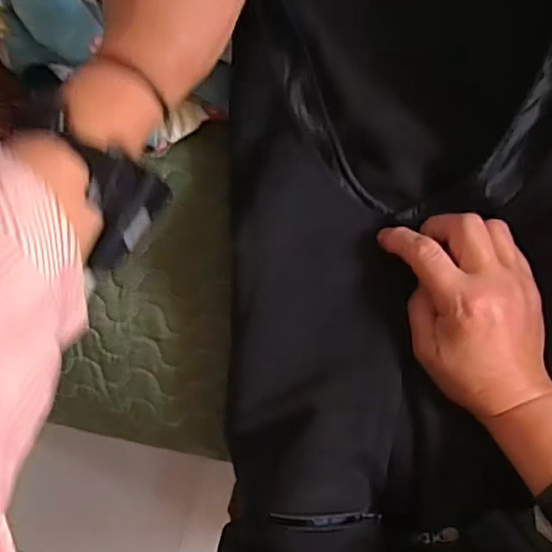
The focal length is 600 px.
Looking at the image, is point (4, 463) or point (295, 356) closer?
point (4, 463)

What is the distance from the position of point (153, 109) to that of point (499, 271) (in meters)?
0.227

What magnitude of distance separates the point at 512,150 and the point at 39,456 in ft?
2.681

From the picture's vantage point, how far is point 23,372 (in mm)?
295

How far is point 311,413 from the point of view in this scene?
1.252ft

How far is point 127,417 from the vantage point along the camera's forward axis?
0.478 m

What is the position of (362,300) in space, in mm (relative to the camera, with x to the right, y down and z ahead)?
(58, 18, 400)

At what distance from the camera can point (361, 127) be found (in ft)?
1.345

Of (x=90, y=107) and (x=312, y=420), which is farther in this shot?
(x=312, y=420)

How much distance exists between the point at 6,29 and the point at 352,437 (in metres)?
0.374

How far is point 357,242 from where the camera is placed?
15.91 inches

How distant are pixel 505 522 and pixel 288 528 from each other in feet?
0.473

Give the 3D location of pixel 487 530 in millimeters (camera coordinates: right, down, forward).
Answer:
(141, 169, 371)

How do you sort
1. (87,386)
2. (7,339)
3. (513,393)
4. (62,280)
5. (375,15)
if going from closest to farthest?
(7,339)
(62,280)
(513,393)
(375,15)
(87,386)

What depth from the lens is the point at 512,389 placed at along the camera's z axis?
0.368m

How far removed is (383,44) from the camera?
415mm

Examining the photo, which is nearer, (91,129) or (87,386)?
(91,129)

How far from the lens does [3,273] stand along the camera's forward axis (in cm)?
28.8

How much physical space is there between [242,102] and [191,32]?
73mm

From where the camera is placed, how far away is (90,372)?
46.2 centimetres

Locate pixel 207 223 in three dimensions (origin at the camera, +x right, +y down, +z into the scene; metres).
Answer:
(-0.047, -0.035, 0.440)

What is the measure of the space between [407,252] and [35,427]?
24.1 centimetres

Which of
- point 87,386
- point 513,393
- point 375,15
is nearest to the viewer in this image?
point 513,393
